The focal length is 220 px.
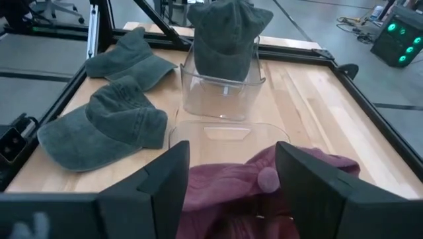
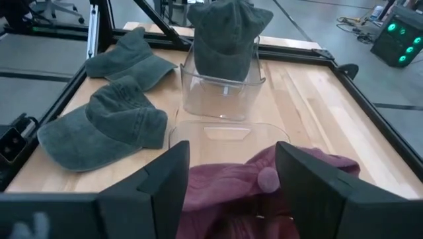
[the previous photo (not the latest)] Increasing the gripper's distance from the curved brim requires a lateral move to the right.
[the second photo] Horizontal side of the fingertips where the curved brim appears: left
